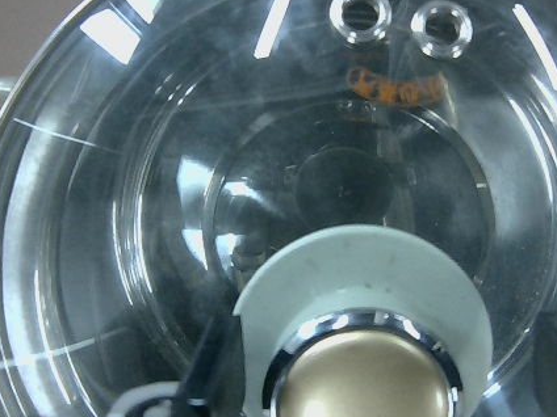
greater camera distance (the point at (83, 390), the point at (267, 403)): the point at (83, 390)
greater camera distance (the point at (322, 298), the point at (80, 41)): the point at (80, 41)
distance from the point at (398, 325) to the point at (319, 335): 0.017 m
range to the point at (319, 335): 0.132 m
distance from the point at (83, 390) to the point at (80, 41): 0.112 m
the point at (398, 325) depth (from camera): 0.129 m
